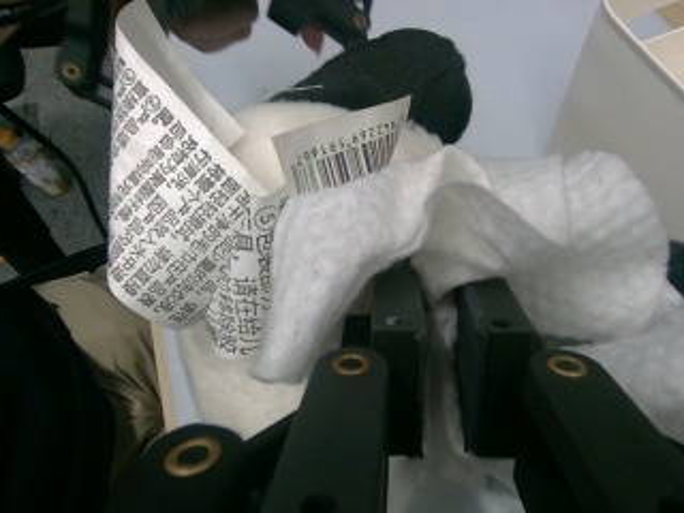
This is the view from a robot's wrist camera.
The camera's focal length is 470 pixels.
depth to the spot at pixel (533,430) - 0.07 m.
distance between the spot at pixel (573,201) and the printed paper tag near (167,214) - 0.09 m.
depth to the printed paper tag near (167,214) - 0.11 m.
